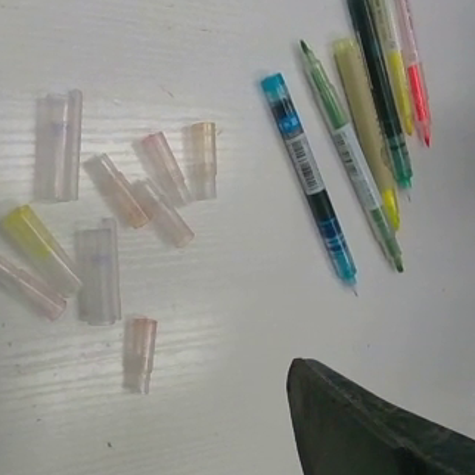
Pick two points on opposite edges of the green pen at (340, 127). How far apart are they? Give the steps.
Actual span: about 13.6 cm
Edges: (302, 41), (403, 271)
Span in the image = sqrt((403 - 302)^2 + (271 - 41)^2) = 251 px
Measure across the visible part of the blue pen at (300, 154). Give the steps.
Actual span: about 12.0 cm
Edges: (270, 77), (355, 290)
Span in the image = sqrt((355 - 270)^2 + (290 - 77)^2) = 229 px
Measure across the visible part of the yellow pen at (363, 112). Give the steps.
Actual span: about 10.2 cm
Edges: (342, 39), (398, 227)
Span in the image = sqrt((398 - 342)^2 + (227 - 39)^2) = 196 px
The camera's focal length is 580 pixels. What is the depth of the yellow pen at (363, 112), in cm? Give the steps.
Depth = focal length * actual span / span in the image = 580 * 10.2 / 196 = 30.2 cm
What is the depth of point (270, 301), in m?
0.286
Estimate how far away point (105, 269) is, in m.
0.242
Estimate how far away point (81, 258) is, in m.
0.237
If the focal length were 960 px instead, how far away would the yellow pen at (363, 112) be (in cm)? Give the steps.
Depth = focal length * actual span / span in the image = 960 * 10.2 / 196 = 50.0 cm
